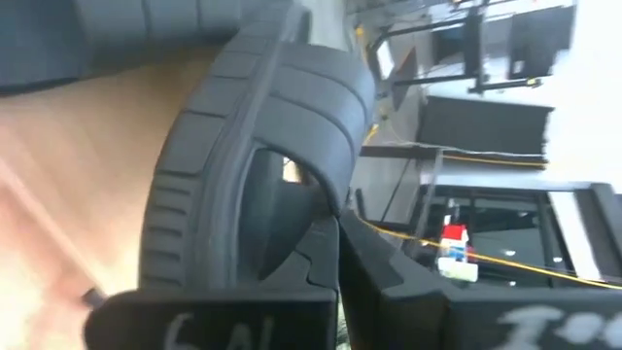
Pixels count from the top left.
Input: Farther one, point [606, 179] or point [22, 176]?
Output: Point [606, 179].
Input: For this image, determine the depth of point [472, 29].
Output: 2.64m.
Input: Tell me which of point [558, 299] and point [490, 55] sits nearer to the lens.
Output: Point [558, 299].
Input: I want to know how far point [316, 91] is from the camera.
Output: 0.12m.
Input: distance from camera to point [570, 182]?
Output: 4.12m.
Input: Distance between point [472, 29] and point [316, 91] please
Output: 3.10m.
